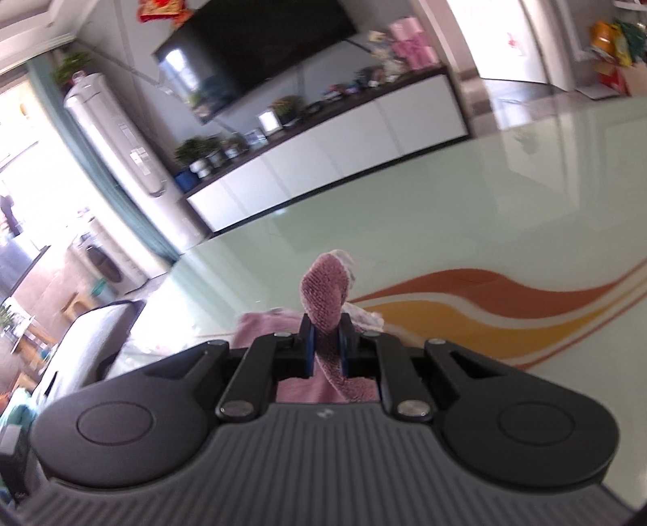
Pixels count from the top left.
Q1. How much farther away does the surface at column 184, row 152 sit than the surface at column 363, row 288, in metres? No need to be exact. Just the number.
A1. 1.7

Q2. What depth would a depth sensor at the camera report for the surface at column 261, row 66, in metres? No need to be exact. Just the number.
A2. 1.5

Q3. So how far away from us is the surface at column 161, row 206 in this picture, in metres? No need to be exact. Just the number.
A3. 2.1

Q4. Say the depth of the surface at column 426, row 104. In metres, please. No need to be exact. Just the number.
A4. 1.3

